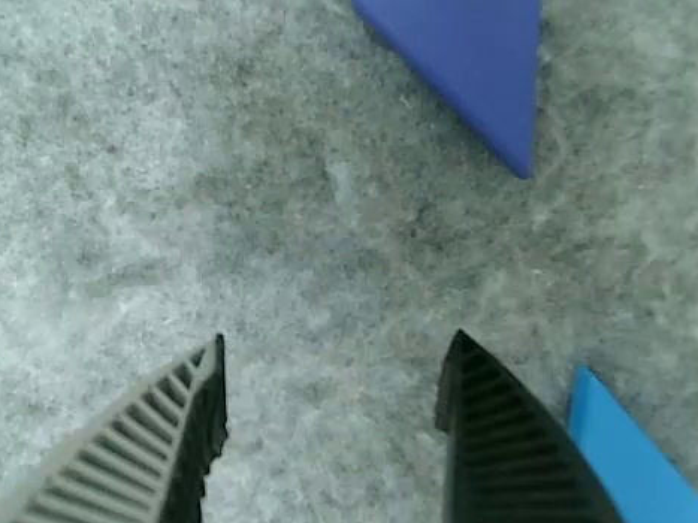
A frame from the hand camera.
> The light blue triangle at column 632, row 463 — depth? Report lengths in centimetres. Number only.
14.6
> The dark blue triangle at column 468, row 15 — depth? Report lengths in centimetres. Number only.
12.5
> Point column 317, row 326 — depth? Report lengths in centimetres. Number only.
14.4
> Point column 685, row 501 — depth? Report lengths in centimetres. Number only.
14.8
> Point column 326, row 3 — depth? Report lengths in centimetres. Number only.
13.1
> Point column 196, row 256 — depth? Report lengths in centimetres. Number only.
13.9
